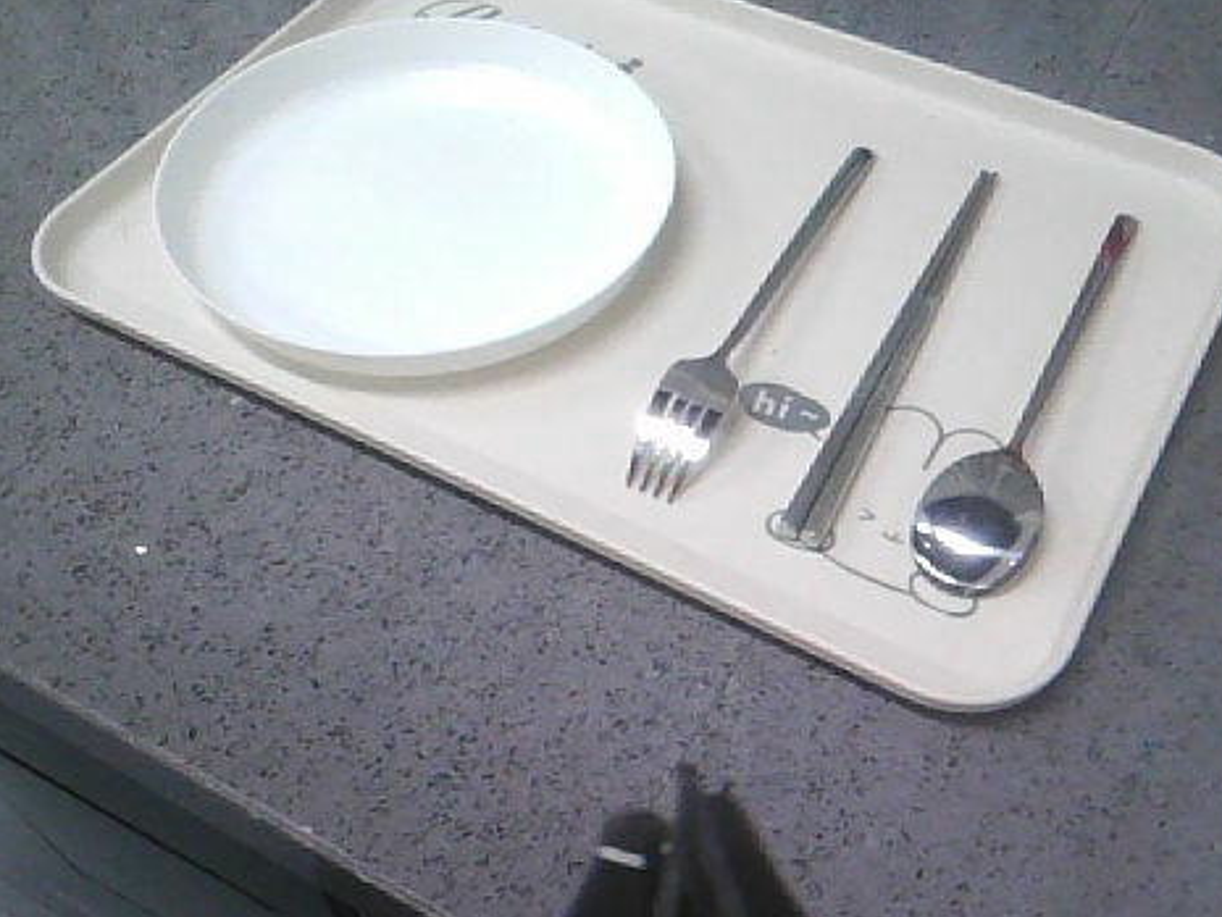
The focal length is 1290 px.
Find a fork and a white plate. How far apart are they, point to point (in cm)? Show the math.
Fork: pixel (681, 416), depth ≈ 41.0 cm
White plate: pixel (408, 198), depth ≈ 47.9 cm
Difference across the image ≈ 13.2 cm
Depth difference = 47.9 - 41.0 = 6.9 cm
Total distance = sqrt(difference across the image^2 + depth difference^2) = sqrt(13.2^2 + 6.9^2) = 14.9 cm
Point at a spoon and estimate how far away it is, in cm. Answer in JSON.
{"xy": [978, 508], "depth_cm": 39.0}
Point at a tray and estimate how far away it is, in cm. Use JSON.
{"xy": [763, 93], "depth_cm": 52.0}
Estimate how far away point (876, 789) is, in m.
0.350
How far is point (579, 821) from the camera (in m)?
0.344
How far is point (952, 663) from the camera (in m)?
0.369
